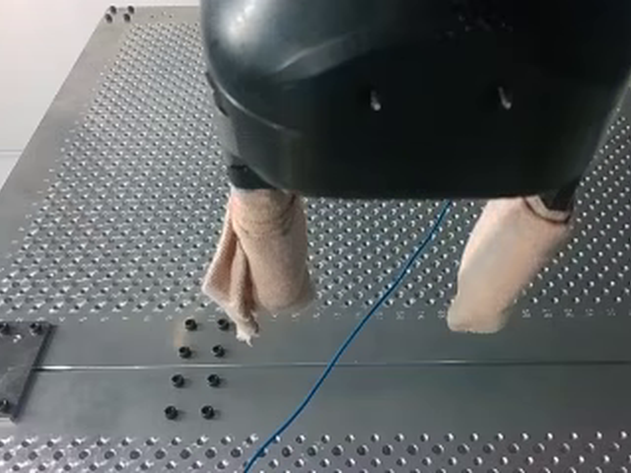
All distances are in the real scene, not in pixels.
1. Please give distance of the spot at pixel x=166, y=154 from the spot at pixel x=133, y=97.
about 0.14 m
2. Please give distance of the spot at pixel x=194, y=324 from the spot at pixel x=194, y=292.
about 0.04 m
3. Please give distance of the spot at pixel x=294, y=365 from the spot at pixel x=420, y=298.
about 0.14 m
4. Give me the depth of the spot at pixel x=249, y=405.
about 0.51 m
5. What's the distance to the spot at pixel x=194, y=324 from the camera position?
about 0.58 m
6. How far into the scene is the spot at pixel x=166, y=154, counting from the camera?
about 0.77 m
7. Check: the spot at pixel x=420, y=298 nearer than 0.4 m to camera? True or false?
false
